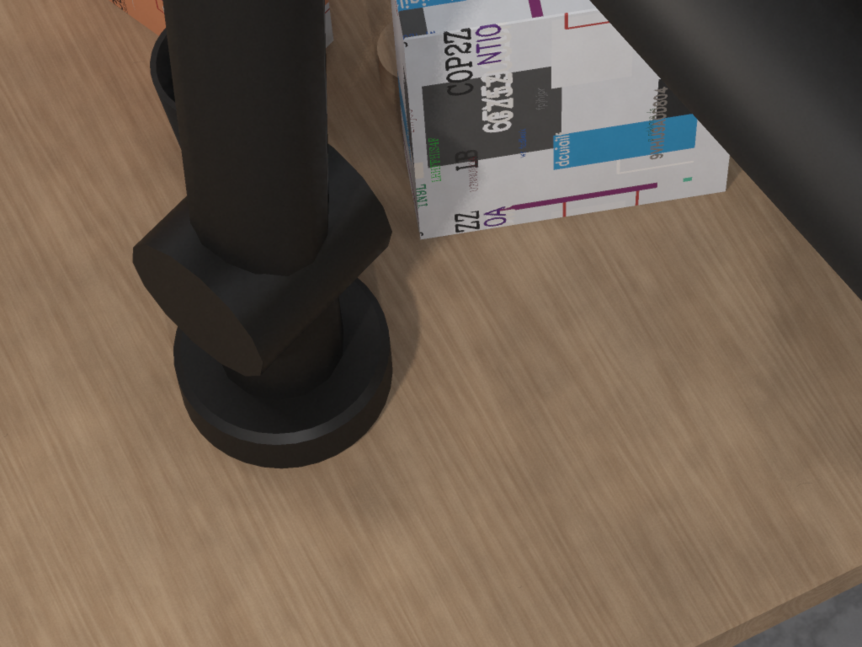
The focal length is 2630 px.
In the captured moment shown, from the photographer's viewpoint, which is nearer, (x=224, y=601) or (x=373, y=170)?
(x=224, y=601)

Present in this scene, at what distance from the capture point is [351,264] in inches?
47.51

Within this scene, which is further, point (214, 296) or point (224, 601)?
point (224, 601)

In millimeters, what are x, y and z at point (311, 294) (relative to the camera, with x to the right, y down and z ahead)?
(-54, -13, 1194)

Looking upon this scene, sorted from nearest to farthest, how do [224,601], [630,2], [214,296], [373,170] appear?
1. [630,2]
2. [214,296]
3. [224,601]
4. [373,170]

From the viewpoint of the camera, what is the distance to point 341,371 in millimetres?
1293

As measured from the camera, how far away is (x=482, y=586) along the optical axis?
1.27 meters

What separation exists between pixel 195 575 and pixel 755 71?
0.60 meters

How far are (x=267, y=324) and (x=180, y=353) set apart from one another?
0.437ft

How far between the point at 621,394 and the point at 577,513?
6.9cm

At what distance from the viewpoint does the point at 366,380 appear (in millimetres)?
1290

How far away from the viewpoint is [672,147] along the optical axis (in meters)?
1.33

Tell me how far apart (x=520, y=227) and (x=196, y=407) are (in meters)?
0.20

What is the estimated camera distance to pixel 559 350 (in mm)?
1334

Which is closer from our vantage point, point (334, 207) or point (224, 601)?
point (334, 207)

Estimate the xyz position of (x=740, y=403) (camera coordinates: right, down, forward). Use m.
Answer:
(0.155, 0.040, 1.316)

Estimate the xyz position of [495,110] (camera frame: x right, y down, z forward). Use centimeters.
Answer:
(3.1, -10.3, 127.1)

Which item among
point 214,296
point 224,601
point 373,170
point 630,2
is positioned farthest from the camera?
point 373,170

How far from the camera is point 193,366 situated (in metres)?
1.30

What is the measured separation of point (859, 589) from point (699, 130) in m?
0.80

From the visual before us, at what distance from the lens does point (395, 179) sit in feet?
4.55

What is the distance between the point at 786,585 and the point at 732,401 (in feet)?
0.33

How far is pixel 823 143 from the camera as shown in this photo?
2.482ft
